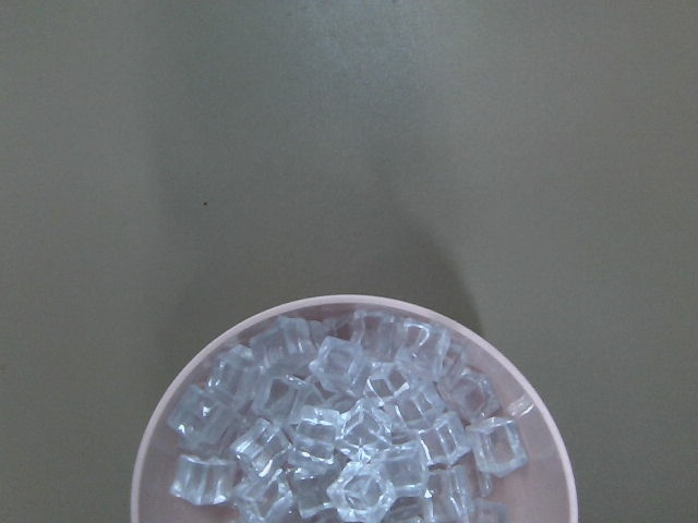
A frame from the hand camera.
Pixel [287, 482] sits 26.7 centimeters from the camera.
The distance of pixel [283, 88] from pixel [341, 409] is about 19.7 centimeters.
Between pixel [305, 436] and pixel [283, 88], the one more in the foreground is pixel [305, 436].
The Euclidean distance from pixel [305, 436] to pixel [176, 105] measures 21.8 centimeters.
